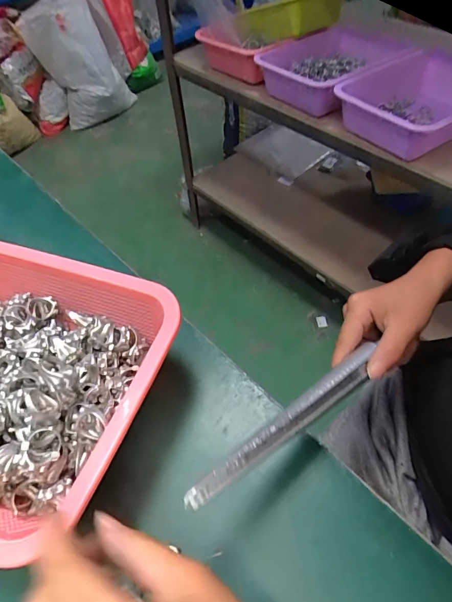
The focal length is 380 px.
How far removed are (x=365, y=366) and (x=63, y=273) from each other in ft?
0.84

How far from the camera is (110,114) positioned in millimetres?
2237

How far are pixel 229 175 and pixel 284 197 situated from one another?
0.717 ft

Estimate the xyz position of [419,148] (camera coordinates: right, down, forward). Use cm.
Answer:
(34.2, -27.0, 67.4)

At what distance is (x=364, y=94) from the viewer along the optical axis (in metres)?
0.77

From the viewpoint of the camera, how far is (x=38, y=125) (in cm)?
209.8

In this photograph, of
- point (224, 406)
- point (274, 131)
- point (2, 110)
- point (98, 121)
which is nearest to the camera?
point (224, 406)

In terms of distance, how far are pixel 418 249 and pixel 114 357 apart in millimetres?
300

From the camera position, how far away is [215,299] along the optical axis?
129.8cm

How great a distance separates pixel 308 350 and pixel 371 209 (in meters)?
0.55

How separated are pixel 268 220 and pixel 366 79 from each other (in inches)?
24.28

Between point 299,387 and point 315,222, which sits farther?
point 315,222

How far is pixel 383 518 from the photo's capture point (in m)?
0.25

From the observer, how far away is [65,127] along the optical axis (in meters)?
2.23

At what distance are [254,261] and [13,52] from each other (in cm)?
163.5

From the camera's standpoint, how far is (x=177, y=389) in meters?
0.32

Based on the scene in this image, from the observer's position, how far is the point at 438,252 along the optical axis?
1.129ft

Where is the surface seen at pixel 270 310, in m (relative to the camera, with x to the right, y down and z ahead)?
(0.148, 0.033, 1.264)

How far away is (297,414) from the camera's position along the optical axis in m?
0.24

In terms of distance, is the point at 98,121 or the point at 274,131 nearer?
the point at 274,131

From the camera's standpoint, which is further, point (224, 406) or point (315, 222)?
point (315, 222)

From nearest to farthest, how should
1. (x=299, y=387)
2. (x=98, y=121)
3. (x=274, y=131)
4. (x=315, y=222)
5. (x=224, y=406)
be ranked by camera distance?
(x=224, y=406) < (x=299, y=387) < (x=315, y=222) < (x=274, y=131) < (x=98, y=121)

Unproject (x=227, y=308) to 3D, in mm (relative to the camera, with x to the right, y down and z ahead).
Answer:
(6, 25, 1275)
